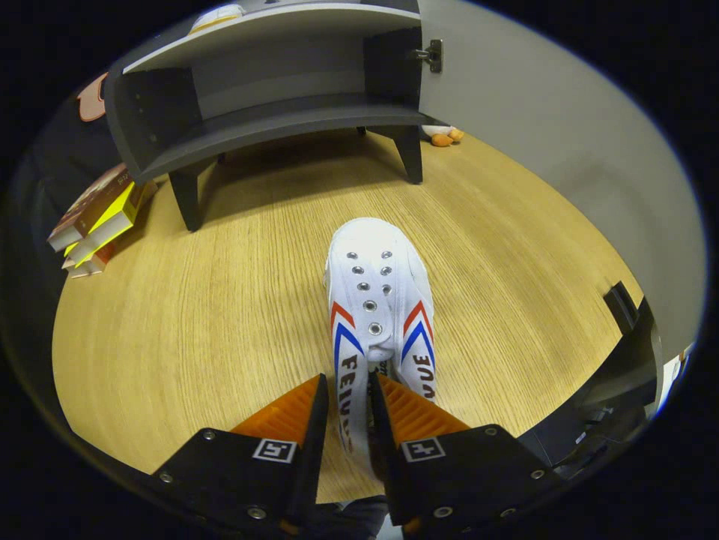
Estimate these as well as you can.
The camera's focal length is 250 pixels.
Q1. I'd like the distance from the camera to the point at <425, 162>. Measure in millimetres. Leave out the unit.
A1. 356

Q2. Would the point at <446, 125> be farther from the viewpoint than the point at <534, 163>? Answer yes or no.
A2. Yes.

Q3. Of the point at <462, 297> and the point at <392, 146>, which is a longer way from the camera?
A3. point at <392, 146>

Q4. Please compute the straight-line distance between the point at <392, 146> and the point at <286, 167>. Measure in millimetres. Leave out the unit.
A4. 193

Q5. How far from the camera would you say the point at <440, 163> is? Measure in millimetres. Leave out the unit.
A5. 358

